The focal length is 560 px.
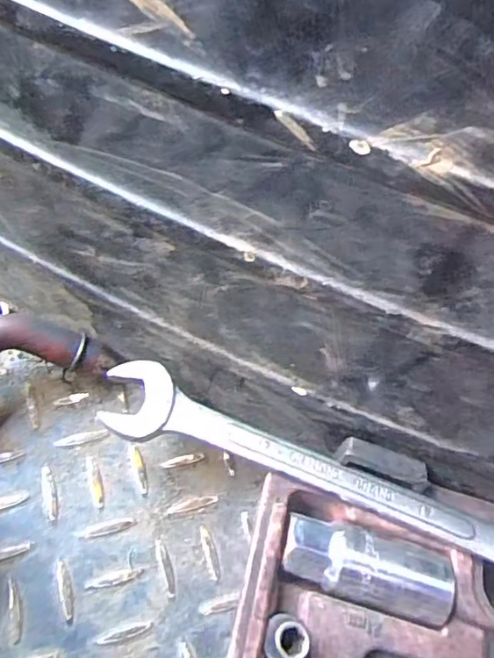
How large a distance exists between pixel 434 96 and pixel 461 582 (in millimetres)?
189

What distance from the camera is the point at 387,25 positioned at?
118 mm

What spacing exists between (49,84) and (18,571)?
0.19 m

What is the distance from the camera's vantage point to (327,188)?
152 mm

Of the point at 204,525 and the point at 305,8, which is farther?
the point at 204,525

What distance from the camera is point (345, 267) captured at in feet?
0.56

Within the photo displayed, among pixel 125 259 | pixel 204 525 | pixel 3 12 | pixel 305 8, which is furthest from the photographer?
pixel 204 525

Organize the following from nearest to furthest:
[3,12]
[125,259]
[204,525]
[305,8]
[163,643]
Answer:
[305,8] → [3,12] → [125,259] → [163,643] → [204,525]

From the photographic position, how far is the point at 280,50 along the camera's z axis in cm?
12.9

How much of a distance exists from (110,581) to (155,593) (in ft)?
0.06

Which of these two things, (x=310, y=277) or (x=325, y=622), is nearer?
(x=310, y=277)

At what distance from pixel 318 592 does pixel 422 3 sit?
0.665ft

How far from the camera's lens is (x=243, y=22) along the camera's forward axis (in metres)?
0.13

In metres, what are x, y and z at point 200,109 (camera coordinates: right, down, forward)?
(-0.013, -0.059, 0.147)

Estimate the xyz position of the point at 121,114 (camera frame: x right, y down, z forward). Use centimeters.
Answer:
(-3.6, -6.2, 15.8)

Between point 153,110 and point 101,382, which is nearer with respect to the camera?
point 153,110

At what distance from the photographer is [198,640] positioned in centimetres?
23.2

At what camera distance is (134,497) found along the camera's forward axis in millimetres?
251

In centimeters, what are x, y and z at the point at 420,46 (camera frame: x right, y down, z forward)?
(3.7, -6.0, 11.9)

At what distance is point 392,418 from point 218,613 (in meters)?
0.11

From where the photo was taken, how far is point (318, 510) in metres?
0.25

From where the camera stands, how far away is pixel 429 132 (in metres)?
0.13

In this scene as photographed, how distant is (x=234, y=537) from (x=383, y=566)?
0.06 m
